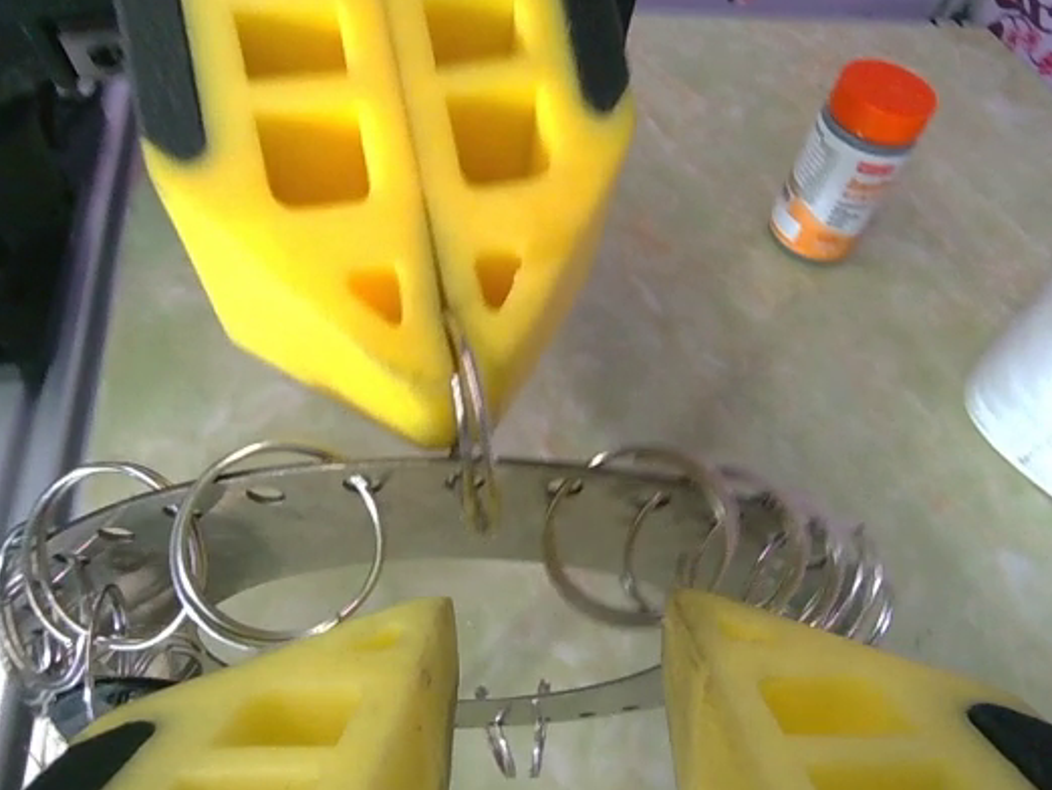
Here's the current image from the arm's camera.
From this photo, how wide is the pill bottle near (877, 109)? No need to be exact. approximately 5 cm
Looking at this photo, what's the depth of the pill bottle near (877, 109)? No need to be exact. approximately 39 cm
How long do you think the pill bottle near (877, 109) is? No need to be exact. approximately 11 cm
